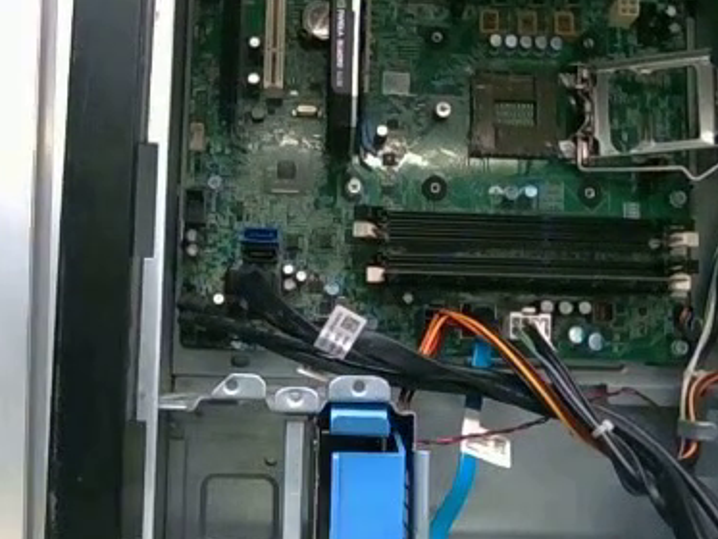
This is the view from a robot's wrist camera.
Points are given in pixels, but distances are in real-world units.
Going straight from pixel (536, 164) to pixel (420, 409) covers 14 cm.
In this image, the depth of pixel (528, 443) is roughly 37 cm.
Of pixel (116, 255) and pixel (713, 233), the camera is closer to pixel (116, 255).
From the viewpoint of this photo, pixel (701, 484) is 29 cm away.
